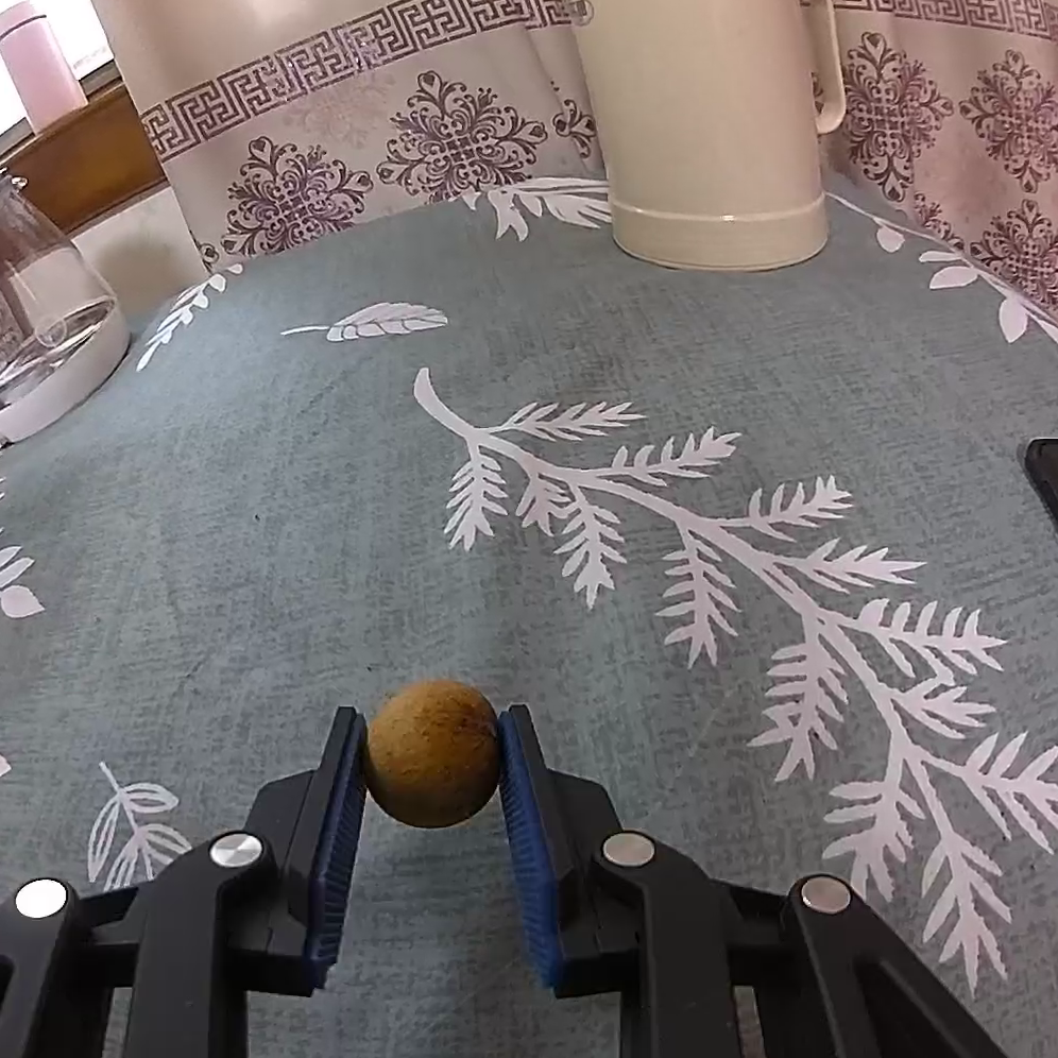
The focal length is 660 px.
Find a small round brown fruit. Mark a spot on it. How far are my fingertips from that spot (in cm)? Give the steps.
Where the fingertips would meet: at (437, 739), depth ≈ 12.9 cm
Small round brown fruit: at (432, 755), depth ≈ 10.7 cm
Forward = object depth − fingertip depth = 10.7 − 12.9 = -2.2 cm
Right of the fingertips ≈ -0.1 cm
Down from the fingertips ≈ -0.3 cm
Total distance = √(forward² + right² + down²) = √((-2.2)² + (-0.1)² + (-0.3)²) = 2.2 cm
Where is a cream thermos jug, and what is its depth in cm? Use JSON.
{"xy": [703, 71], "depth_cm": 21.7}
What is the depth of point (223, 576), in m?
0.221
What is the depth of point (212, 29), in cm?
38.7
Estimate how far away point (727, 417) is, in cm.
20.0
